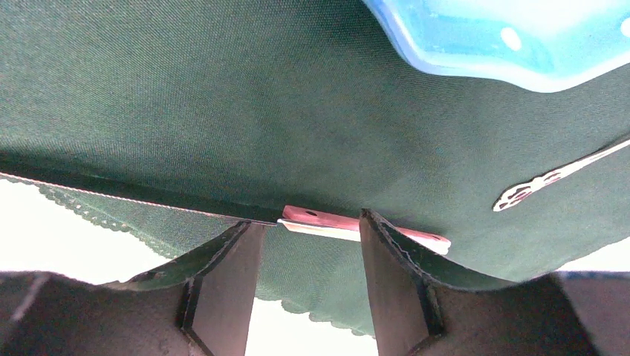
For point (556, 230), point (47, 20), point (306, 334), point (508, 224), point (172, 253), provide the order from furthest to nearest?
point (306, 334) > point (556, 230) > point (508, 224) > point (172, 253) > point (47, 20)

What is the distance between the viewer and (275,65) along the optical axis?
9.7 centimetres

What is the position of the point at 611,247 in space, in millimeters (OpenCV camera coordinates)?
(297, 68, 317)

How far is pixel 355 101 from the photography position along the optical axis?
4.49 inches

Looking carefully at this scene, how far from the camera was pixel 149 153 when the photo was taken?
10.9 centimetres

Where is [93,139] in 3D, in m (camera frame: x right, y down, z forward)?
(-0.069, -0.013, 0.100)

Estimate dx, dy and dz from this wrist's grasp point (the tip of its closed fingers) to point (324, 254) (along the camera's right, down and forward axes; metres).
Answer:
(0.008, 0.027, 0.037)

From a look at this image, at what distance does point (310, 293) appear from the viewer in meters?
0.22

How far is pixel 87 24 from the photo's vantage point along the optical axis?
0.08m

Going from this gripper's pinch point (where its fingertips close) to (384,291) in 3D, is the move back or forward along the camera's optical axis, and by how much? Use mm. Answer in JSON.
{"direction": "back", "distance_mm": 51}

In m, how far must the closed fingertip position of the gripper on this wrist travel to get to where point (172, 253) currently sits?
0.07

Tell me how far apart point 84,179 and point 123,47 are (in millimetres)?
53

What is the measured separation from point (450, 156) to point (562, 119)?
0.06 metres

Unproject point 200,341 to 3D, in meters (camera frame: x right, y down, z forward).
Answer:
(-0.025, 0.035, 0.069)

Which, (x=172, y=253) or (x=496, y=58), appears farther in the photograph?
(x=172, y=253)

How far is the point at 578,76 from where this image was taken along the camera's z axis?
10.0 cm

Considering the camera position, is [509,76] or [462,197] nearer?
[509,76]

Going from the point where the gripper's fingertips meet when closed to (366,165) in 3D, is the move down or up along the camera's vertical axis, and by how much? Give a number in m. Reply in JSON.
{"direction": "up", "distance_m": 0.023}

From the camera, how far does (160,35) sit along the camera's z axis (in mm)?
84

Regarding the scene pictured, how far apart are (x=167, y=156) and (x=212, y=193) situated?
0.03 metres

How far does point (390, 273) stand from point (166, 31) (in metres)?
0.09

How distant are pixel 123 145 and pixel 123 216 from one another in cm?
3.8

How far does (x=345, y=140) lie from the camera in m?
0.13

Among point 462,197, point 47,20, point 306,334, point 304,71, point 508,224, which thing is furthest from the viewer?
point 306,334

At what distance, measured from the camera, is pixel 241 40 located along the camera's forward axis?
0.09 meters

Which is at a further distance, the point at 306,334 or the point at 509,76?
the point at 306,334

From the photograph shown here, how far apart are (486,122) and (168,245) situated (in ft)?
0.50
